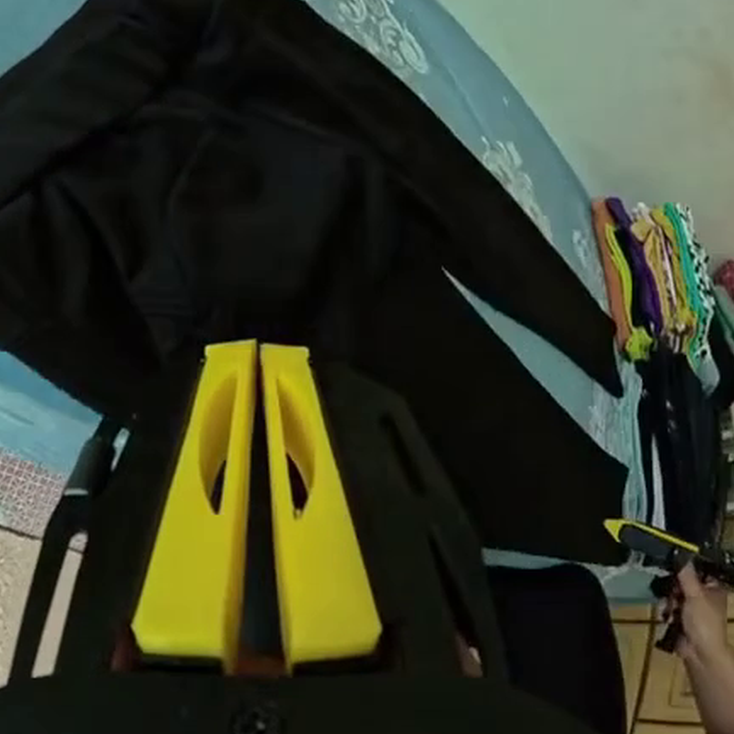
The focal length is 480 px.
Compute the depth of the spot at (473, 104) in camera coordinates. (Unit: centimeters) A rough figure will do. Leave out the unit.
111
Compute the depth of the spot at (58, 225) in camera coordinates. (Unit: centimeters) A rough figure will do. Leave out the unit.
30
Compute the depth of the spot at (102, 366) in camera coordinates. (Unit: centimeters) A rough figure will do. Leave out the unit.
31
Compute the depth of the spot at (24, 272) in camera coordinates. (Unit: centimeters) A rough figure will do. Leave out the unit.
28
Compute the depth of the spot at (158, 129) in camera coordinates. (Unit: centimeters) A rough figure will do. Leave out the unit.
40
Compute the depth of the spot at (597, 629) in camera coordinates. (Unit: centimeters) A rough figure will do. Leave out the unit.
80
